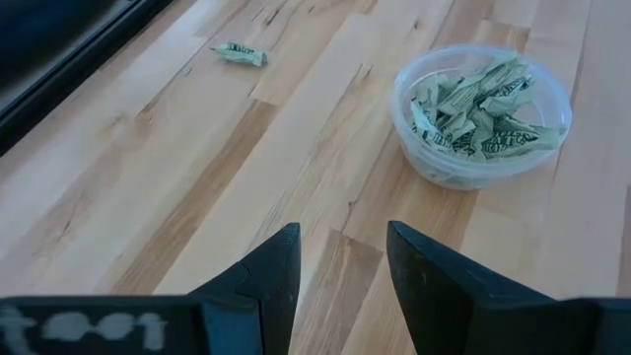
Suppose the lens faces north horizontally: is the translucent whitish cup more to the east or west of the image centre?
east
If the translucent whitish cup were shoved to the left across the picture, would it head toward the edge or the middle?
the middle
